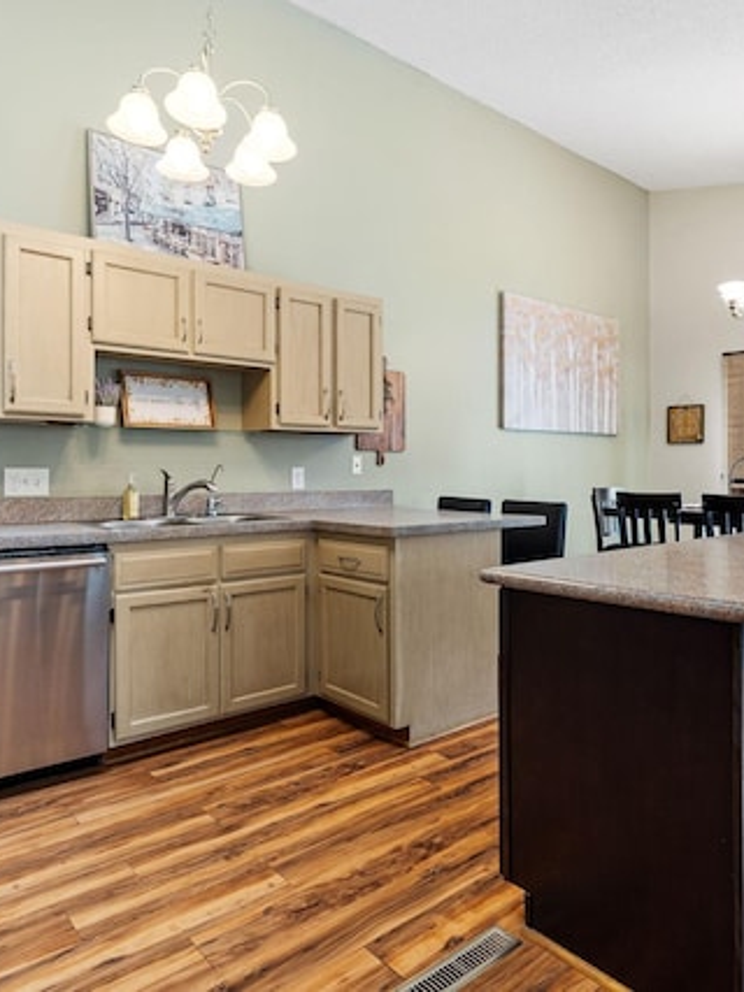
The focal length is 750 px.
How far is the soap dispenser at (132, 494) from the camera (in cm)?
325.6
